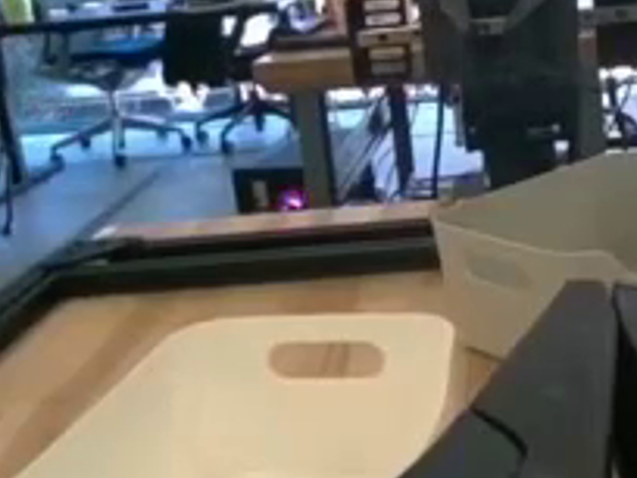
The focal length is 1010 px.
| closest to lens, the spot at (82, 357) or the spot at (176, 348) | The spot at (176, 348). |
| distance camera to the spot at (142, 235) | 947 millimetres. |
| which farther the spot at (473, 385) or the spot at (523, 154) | The spot at (523, 154). |
